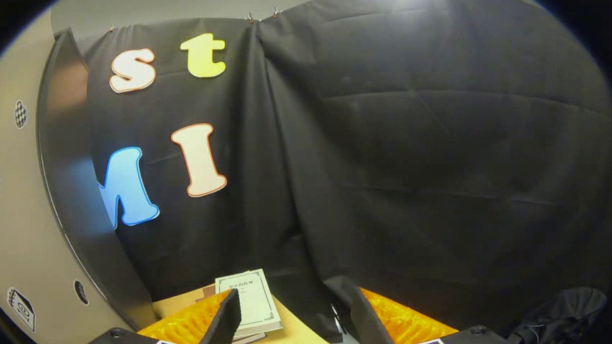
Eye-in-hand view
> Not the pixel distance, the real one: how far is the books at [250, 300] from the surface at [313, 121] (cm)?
They're about 72.1 centimeters apart.
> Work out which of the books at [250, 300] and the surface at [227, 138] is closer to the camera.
The books at [250, 300] is closer to the camera.
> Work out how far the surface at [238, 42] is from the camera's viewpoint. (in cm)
The camera is 94.8 centimeters from the surface at [238, 42].
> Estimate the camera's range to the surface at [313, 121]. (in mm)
Somewhere near 850 millimeters.
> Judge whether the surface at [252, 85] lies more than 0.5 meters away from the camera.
Yes
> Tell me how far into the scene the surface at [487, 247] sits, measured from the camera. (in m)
0.531 meters from the camera.
